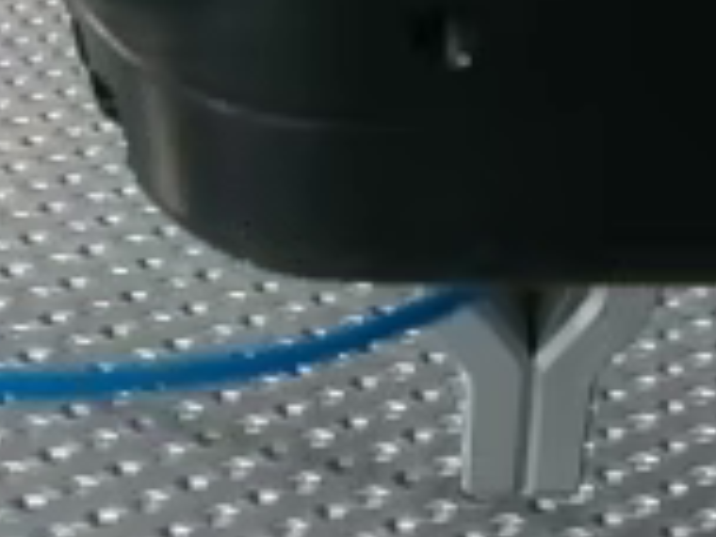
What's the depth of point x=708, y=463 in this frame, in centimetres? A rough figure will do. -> 44 centimeters
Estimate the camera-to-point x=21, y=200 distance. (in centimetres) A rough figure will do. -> 51 centimeters
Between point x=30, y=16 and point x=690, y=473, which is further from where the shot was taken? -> point x=30, y=16
